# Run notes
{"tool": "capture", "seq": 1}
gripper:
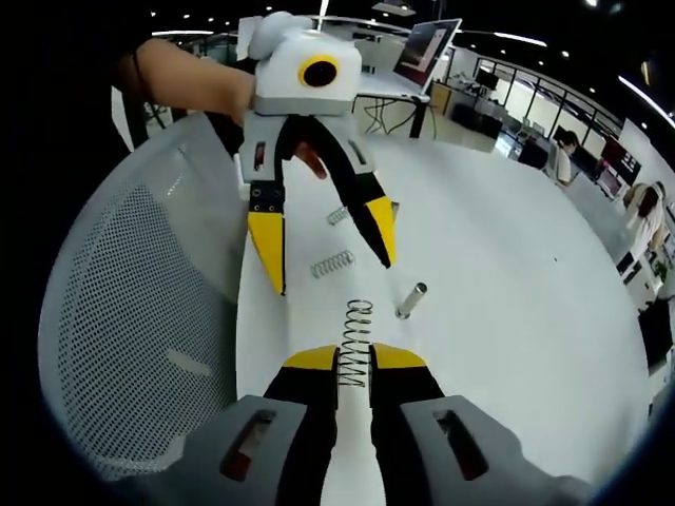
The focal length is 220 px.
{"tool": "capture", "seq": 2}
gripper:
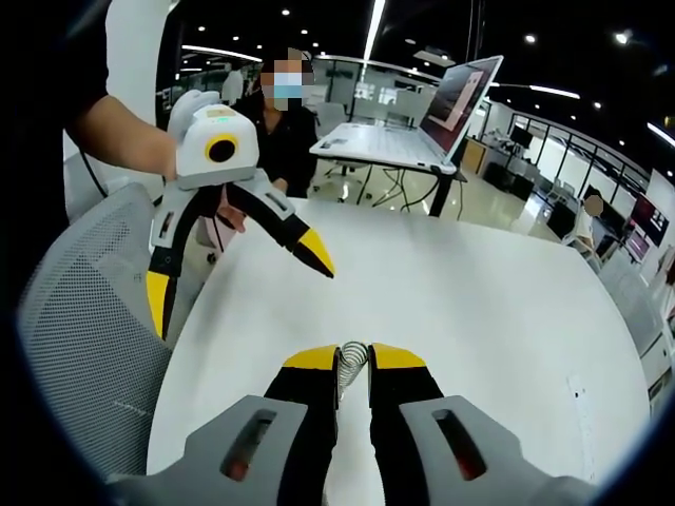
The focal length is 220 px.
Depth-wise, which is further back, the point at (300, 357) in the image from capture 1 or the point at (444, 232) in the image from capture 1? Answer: the point at (444, 232) in the image from capture 1
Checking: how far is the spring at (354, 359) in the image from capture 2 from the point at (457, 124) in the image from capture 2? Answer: around 41.4 centimeters
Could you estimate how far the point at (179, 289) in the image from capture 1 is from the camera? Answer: around 17.5 centimeters
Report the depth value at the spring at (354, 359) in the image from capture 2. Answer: around 11.6 centimeters
